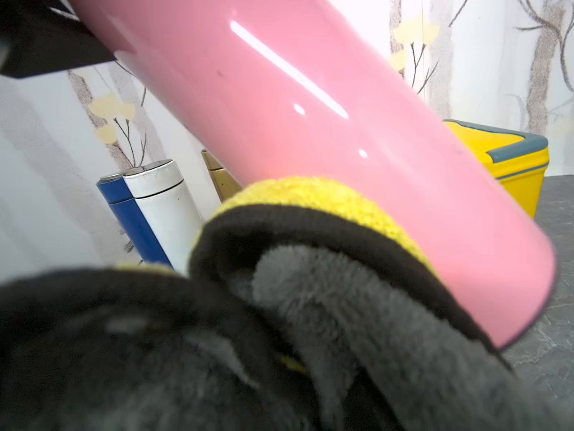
The distance between the lens and pixel (365, 138) is 0.069 metres.
In camera coordinates, pixel (257, 49) has a depth of 0.071 metres.
Pixel (347, 98) appears at a camera distance of 0.070 metres.
In the depth comparison of pixel (254, 33) and pixel (91, 156), the closer one is pixel (254, 33).
Judging by eye, pixel (570, 276) is 0.261 metres from the camera.
The estimated depth of pixel (472, 240) from the camera is 0.065 metres.
